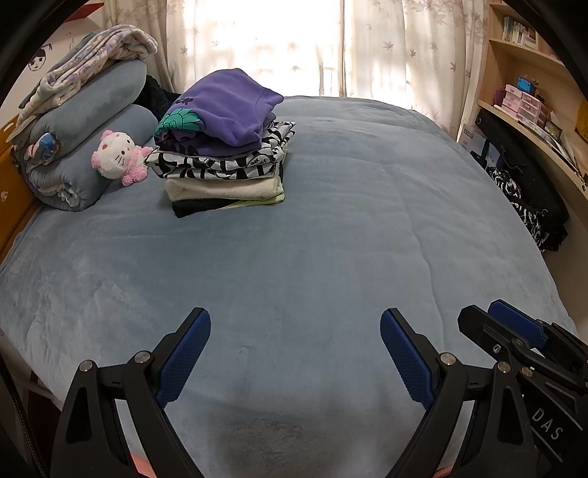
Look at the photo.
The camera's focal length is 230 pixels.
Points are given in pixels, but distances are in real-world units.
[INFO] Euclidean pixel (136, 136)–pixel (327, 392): 40 inches
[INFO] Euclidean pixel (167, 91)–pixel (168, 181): 42 inches
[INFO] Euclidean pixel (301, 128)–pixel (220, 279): 25 inches
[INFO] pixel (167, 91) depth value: 36 inches
